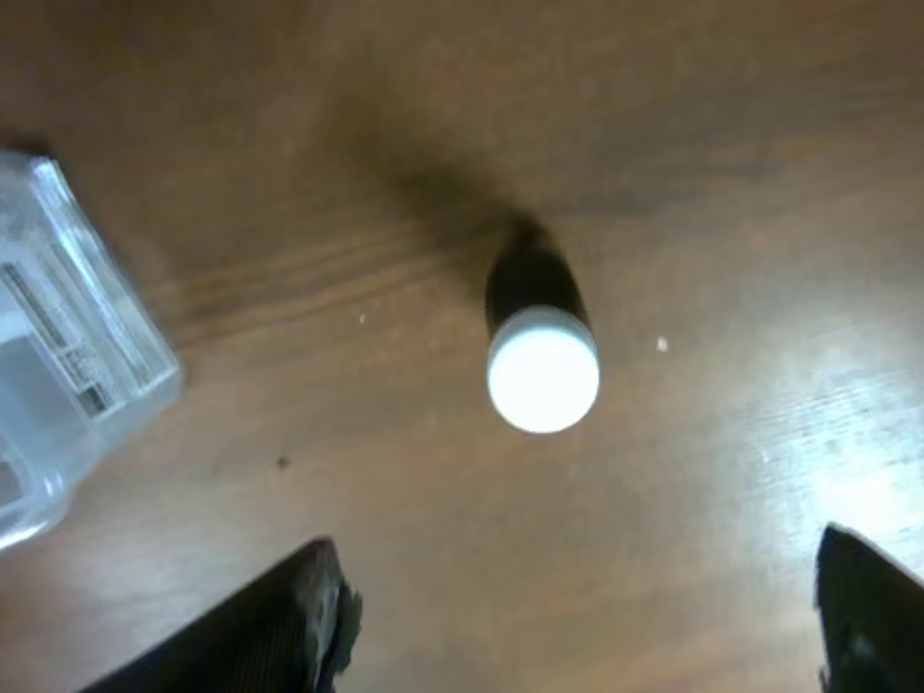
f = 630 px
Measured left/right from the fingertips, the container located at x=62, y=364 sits 17 centimetres to the left.
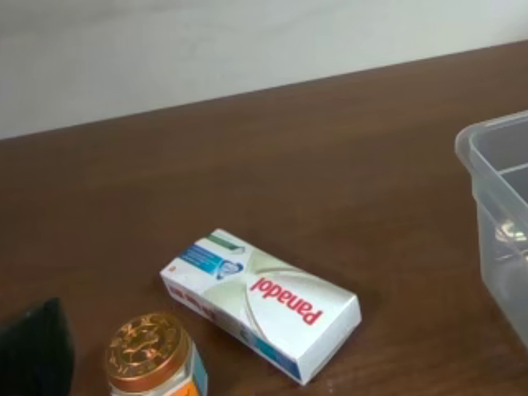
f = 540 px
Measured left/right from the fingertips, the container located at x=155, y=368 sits 8 centimetres to the left.
